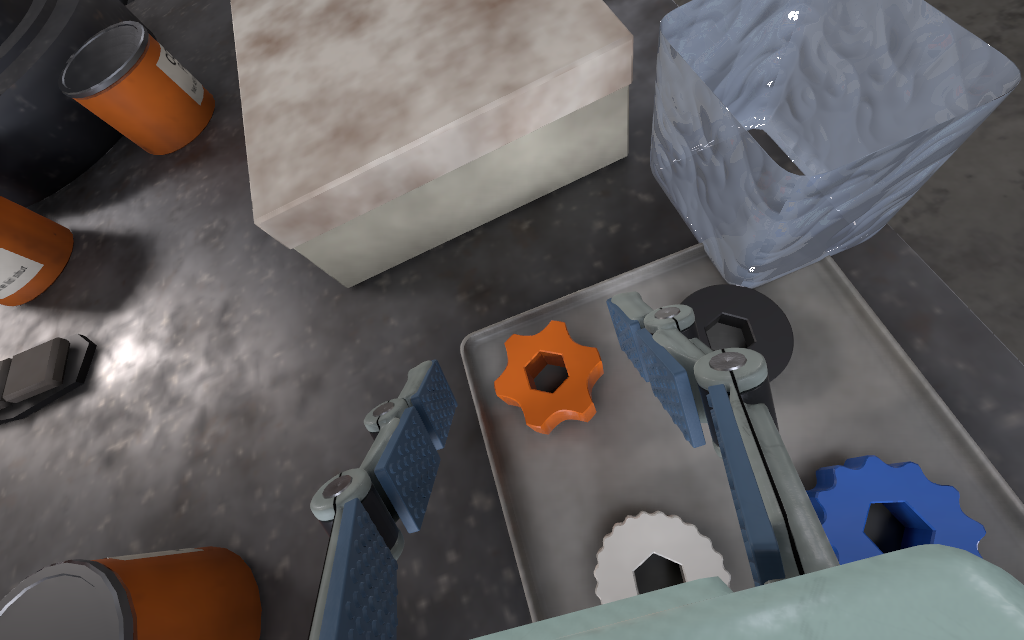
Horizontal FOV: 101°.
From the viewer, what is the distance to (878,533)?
18.6 cm

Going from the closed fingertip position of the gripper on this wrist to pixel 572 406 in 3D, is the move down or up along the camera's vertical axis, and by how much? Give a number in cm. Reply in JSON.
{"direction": "down", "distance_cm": 2.2}

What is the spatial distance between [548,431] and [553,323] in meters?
0.058

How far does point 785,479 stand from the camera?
77 mm

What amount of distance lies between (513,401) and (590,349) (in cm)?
5.0

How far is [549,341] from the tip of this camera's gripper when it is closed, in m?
0.062

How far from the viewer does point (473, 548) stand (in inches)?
8.94

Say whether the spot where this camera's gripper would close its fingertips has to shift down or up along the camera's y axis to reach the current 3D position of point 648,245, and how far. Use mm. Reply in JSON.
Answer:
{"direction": "up", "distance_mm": 68}

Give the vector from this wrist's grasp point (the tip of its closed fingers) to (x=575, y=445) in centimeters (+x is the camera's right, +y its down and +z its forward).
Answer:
(2.7, 4.7, 6.2)

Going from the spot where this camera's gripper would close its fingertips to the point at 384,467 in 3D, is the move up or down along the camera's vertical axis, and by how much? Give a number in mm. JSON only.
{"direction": "down", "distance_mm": 20}

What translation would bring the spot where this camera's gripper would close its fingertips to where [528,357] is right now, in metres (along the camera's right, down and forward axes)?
(0.002, -0.001, 0.059)

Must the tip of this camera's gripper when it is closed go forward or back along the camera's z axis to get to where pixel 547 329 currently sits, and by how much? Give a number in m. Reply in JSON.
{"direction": "forward", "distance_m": 0.063}

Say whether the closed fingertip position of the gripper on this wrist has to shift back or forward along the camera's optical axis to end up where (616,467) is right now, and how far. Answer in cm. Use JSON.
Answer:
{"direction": "forward", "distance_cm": 5.3}

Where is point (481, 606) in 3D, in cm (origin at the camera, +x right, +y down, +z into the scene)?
(-1.5, 14.5, 21.6)

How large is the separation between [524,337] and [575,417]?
51 millimetres

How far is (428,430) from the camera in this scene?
0.160m

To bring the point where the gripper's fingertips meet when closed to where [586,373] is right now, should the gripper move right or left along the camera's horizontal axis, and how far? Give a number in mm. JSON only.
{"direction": "right", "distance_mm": 31}

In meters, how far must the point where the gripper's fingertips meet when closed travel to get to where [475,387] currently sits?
0.088

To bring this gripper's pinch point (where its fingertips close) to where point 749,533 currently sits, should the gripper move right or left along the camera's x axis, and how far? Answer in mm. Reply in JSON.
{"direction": "right", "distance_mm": 28}

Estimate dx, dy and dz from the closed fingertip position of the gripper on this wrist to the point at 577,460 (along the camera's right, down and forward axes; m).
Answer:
(0.028, 0.054, 0.058)
